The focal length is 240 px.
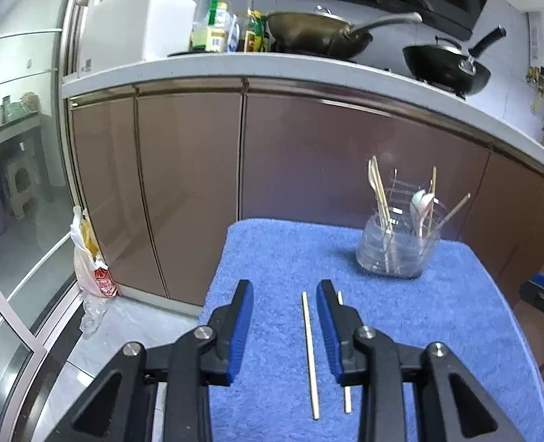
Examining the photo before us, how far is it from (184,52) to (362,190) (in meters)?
0.487

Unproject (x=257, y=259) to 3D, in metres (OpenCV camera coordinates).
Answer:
(-0.025, 0.066, 0.418)

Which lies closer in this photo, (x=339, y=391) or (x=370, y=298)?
(x=339, y=391)

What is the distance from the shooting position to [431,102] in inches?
13.88

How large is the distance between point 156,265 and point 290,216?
1.467ft

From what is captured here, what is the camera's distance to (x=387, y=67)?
0.763 meters

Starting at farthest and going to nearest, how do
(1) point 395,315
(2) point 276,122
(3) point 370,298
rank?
(2) point 276,122 > (3) point 370,298 > (1) point 395,315

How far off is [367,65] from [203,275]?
973mm

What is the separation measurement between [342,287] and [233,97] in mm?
394

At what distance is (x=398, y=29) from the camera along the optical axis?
659mm

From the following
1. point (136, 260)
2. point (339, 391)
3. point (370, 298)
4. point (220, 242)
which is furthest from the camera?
point (136, 260)

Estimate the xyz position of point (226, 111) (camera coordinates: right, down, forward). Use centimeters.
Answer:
(-9.1, -21.2, 43.5)

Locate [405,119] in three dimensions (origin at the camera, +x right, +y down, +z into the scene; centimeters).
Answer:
(25.4, -19.8, 38.9)

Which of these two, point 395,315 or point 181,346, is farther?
point 395,315

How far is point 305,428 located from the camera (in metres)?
0.183

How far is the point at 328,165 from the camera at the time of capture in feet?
1.526

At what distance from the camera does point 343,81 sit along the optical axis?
37.0 centimetres

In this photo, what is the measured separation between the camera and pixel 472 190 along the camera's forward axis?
16.98 inches

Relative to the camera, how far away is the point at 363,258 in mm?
396

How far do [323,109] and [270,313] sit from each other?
1.178ft

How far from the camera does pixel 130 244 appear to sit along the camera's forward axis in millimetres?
657

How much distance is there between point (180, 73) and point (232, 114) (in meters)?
0.145
